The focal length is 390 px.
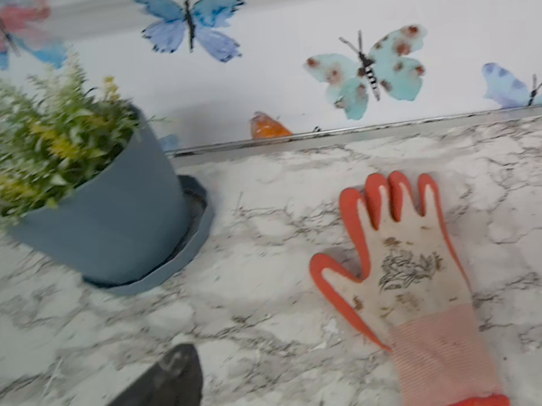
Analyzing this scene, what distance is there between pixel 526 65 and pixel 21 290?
23.04 inches

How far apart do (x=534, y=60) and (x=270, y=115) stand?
332mm

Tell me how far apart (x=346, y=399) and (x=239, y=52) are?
1.162 feet

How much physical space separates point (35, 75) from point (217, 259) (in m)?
0.336

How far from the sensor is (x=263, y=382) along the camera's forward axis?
0.333 metres

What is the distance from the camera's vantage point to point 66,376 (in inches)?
16.02

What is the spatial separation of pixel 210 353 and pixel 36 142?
0.649 ft

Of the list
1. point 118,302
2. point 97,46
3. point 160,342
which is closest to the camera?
point 160,342

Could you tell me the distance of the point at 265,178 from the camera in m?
0.476

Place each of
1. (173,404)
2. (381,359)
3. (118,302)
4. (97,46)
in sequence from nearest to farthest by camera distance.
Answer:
1. (173,404)
2. (381,359)
3. (118,302)
4. (97,46)

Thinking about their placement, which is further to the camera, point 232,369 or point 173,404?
point 232,369

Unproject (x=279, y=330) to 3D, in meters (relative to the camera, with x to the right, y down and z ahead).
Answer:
(0.012, 0.097, 0.354)

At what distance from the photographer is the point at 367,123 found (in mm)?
487

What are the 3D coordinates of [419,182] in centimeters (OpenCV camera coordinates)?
(14.6, -1.8, 36.5)

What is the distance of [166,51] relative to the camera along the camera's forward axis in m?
0.494

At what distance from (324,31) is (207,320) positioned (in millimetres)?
294

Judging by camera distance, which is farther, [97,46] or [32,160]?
[97,46]

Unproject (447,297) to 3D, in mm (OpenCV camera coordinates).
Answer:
(136, 69, 290)

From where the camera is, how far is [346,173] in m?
0.434

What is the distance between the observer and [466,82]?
41.2 centimetres

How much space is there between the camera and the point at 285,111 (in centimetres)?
50.9

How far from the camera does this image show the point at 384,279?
0.317 m

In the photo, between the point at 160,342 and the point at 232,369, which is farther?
the point at 160,342
